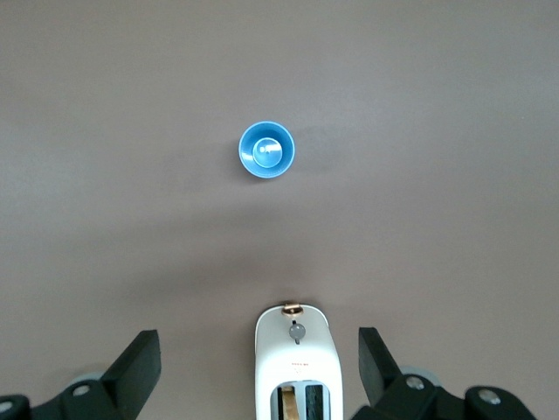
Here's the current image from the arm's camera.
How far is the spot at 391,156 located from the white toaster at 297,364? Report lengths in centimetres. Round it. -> My estimate is 38 cm.
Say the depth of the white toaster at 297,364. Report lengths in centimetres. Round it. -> It's about 49 cm away.
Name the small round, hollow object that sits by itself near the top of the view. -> It looks like a small blue cup or bowl.
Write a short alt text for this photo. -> A robot gripper hovers over a plain grey-brown surface holding a few small objects.
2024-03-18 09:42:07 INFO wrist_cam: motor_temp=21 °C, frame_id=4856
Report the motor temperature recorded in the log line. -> The motor temperature recorded is 21 °C.
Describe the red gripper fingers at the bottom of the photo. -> The gripper fingers are black, not red.
